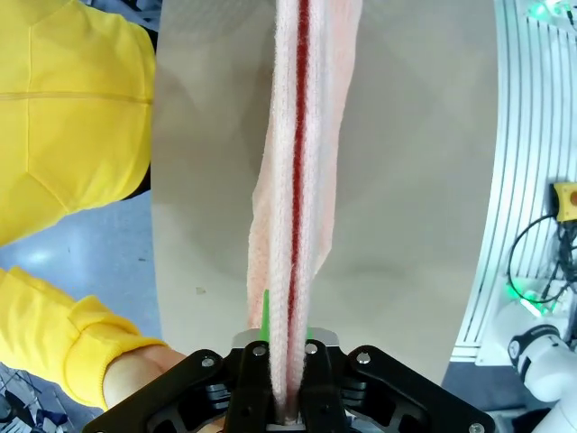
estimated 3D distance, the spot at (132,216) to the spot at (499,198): 1640 mm.
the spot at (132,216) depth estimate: 1623 mm.
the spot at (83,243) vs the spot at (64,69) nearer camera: The spot at (64,69).
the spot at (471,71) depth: 426 mm.
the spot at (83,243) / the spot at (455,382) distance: 2405 mm.
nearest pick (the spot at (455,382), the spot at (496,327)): The spot at (496,327).
